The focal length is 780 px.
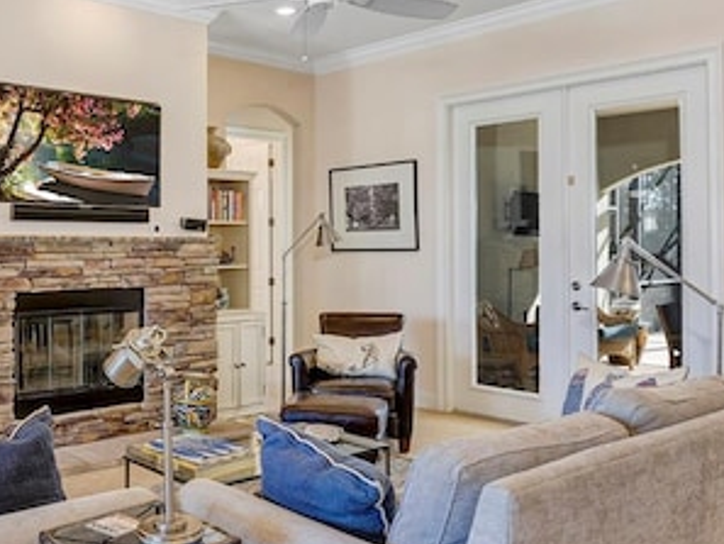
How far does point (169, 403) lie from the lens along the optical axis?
185 cm

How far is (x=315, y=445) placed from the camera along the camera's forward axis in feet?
6.63

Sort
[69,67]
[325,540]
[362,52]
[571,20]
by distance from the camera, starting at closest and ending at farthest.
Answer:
[325,540], [69,67], [571,20], [362,52]

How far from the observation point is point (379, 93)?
6.70 m

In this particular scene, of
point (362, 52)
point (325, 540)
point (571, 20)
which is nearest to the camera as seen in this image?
point (325, 540)

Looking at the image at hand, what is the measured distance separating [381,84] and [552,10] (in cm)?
152

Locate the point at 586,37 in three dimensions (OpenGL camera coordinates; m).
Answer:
(1.46, 1.58, -5.58)

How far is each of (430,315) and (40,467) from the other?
186 inches

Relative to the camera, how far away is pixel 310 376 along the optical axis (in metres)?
5.26

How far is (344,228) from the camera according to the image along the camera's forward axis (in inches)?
274

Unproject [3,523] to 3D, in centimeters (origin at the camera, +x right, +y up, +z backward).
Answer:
(-85, -60, -175)

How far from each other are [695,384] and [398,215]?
4100mm

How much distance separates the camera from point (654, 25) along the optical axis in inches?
209

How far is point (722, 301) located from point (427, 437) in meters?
1.96

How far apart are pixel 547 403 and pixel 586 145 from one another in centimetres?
183

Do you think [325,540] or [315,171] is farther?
[315,171]

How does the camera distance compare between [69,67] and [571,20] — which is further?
[571,20]

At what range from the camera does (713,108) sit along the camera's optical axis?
200 inches

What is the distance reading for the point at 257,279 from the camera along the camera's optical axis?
22.1 feet

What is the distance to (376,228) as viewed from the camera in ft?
22.1

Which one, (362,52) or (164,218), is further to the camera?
(362,52)

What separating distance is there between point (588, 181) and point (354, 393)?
2203 millimetres

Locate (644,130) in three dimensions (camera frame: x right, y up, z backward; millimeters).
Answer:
(1777, 926, -5488)
